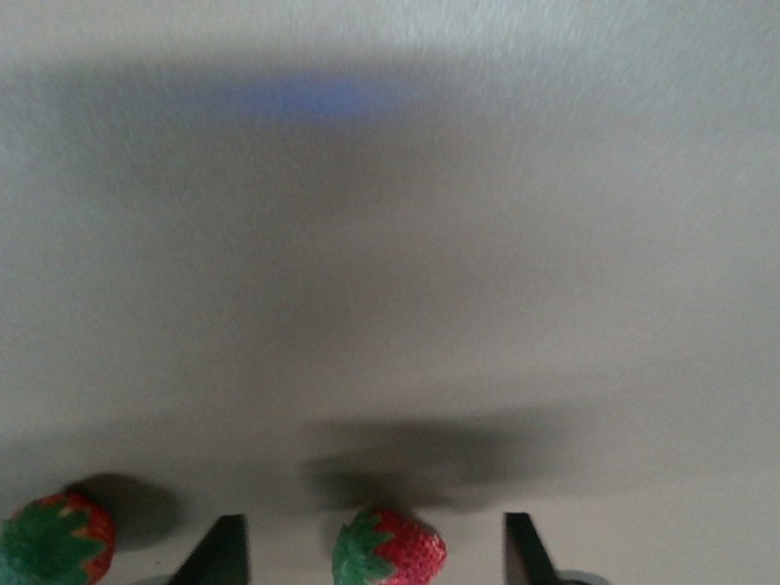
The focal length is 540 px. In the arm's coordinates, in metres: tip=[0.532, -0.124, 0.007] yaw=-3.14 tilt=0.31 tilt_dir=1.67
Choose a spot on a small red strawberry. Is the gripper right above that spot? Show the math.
Small red strawberry: pixel (387, 556)
Spot straight below the gripper: (376, 523)
Gap right in the picture: about 0.004 m
Gap up in the picture: about -0.006 m
Picture right, in the arm's axes = (cos(yaw), sin(yaw)) = (cos(-3.14), sin(-3.14)) = (-1.000, -0.002)
Picture up, in the arm's axes = (-sin(yaw), cos(yaw)) = (0.002, -1.000)
Move = gap right * picture right + gap up * picture up = 0.004 * (-1.000, -0.002) + (-0.006) * (0.002, -1.000) = (-0.004, 0.006) m
Target = tip + move = (0.532, -0.124) + (-0.004, 0.006) = (0.528, -0.118) m
Distance to move = sqrt((-0.004)^2 + 0.006^2) = 0.007 m
Lined up (within 0.02 m)? 0.007 < 0.02, so yes
